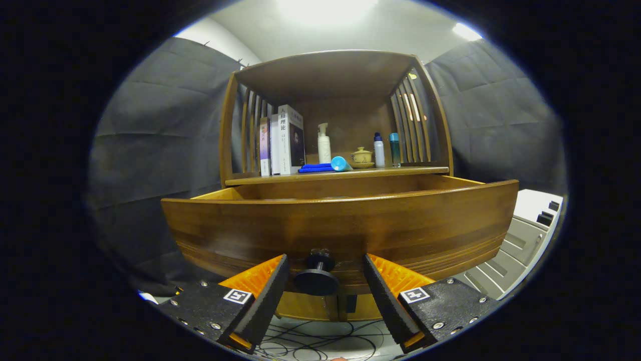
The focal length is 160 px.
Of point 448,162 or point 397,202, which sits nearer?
point 397,202

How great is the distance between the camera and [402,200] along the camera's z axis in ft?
0.430

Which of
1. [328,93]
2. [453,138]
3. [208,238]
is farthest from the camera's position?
[453,138]

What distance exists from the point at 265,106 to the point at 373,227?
68.6cm

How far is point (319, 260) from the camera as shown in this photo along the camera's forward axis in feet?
0.461

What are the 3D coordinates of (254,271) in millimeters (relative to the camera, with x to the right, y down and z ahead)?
(-57, 79, 109)

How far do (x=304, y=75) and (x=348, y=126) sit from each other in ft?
1.047

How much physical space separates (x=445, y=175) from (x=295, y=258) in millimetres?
363

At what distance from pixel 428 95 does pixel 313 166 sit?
17.45 inches

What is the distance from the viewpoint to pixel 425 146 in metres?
0.393

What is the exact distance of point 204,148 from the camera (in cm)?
82.0

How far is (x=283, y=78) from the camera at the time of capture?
0.433m

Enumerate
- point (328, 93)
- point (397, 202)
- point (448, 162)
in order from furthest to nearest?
1. point (328, 93)
2. point (448, 162)
3. point (397, 202)

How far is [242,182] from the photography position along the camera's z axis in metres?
0.362

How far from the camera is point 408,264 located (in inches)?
5.62

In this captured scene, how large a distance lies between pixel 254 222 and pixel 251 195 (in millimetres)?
304

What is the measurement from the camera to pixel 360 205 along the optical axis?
13.5 cm

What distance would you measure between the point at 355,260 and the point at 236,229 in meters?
0.130

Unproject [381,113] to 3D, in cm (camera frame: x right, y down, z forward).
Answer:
(25.8, -37.8, 63.7)

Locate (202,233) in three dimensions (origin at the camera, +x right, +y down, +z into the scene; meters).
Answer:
(-0.157, 0.068, 0.160)

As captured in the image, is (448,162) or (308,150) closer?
(448,162)

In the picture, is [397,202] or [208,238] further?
[208,238]

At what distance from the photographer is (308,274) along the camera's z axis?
0.114 metres
